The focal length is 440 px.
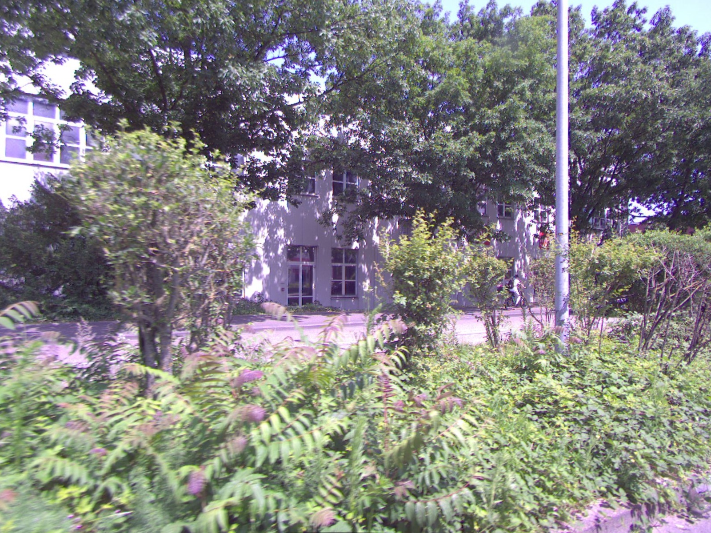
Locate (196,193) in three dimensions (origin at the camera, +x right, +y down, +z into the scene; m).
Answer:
(-0.99, -0.43, 2.68)

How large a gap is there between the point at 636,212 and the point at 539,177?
70.6 ft

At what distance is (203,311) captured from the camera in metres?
3.46

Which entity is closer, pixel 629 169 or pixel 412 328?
pixel 412 328

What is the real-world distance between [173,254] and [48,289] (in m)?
14.6

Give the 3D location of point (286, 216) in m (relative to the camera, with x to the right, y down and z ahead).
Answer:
(-4.05, -2.82, 25.67)

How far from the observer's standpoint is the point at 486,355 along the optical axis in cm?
589

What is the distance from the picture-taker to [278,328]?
42.6ft

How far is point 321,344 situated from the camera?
383 inches

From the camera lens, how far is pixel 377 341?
4187 mm

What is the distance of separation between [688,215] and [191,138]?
39.8 metres

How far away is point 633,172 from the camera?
972 inches

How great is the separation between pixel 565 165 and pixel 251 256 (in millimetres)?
4462

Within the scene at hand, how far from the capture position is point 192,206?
267 cm

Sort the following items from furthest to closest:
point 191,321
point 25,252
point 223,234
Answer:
point 25,252 > point 191,321 > point 223,234

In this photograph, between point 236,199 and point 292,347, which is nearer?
point 236,199

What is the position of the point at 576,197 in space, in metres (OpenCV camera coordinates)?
(13.20, -3.98, 26.78)

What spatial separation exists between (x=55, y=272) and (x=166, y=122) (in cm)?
1379

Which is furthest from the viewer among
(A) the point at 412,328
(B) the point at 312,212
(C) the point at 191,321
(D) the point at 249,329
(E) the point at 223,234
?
(B) the point at 312,212

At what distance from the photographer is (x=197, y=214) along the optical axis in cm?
275

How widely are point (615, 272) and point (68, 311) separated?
14549 millimetres

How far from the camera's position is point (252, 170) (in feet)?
52.2

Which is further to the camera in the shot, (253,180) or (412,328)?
(253,180)
